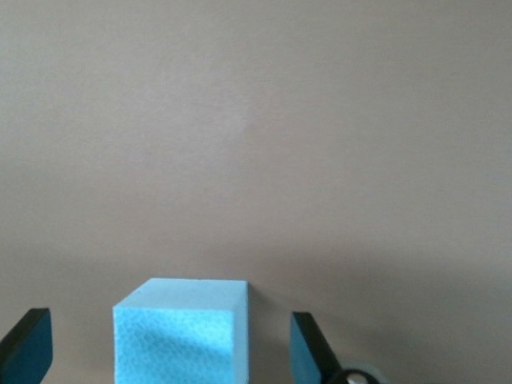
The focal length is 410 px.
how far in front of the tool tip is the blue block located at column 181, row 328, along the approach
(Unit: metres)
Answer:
0.023 metres.
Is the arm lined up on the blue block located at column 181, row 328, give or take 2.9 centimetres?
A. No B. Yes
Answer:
B. Yes
